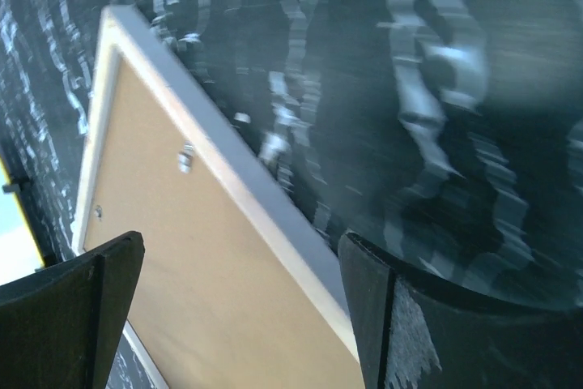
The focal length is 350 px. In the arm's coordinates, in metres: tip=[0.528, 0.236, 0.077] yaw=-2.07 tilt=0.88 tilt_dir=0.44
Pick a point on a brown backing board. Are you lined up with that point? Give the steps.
Brown backing board: at (231, 327)
Going straight down, the gripper lands at: (313, 202)
Offset right in the picture ≈ -0.067 m
Offset up in the picture ≈ -0.128 m
Picture right, in the arm's axes = (cos(yaw), sin(yaw)) = (cos(-2.07), sin(-2.07)) = (-0.479, -0.878)
Picture up, in the arm's axes = (-sin(yaw), cos(yaw)) = (0.878, -0.479)
Move = offset right × picture right + offset up × picture up = -0.067 × (-0.479, -0.878) + (-0.128) × (0.878, -0.479) = (-0.080, 0.120) m
Target = tip + move = (0.528, 0.236) + (-0.080, 0.120) = (0.448, 0.356) m
Distance to move = √((-0.080)² + 0.120²) = 0.144 m
Lined up (within 0.02 m)? 0.144 ≥ 0.02, so no
